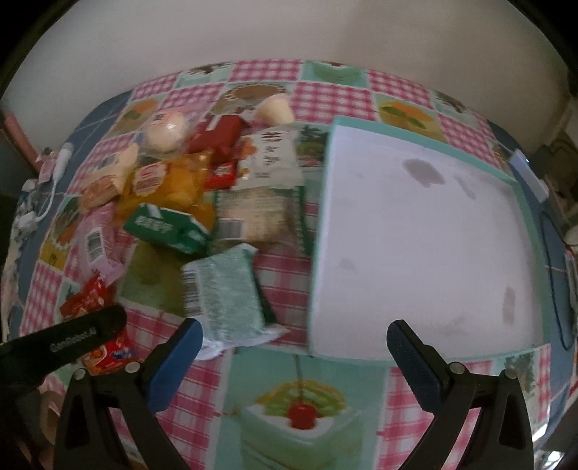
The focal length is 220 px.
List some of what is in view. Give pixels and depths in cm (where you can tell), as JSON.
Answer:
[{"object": "power strip", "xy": [529, 176]}, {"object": "pale green packet", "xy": [224, 289], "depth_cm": 13.5}, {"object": "orange bag", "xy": [169, 184], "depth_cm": 15.7}, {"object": "white tray", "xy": [415, 231], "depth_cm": 18.0}, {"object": "green box", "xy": [166, 227], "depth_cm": 13.6}]

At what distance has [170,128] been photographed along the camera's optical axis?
0.634 ft

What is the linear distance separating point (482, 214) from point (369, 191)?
15.4 centimetres

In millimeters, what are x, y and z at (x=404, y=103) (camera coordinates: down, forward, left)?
(-251, 269, -184)

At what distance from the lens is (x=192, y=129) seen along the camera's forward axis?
0.791ft

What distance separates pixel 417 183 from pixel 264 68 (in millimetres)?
326

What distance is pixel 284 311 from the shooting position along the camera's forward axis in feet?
0.513

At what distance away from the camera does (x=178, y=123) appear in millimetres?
199

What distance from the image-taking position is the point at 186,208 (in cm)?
16.5

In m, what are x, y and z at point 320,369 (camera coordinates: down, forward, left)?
(0.079, 0.139, -0.019)

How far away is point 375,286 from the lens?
16.1 cm

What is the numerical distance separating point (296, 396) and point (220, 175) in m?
0.192

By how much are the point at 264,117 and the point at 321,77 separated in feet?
0.589

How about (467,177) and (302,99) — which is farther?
(302,99)

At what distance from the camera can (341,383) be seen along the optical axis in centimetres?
13.4

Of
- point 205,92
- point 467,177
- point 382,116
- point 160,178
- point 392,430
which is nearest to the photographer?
point 392,430

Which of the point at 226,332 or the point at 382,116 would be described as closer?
the point at 226,332

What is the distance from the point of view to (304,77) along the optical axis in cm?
28.3
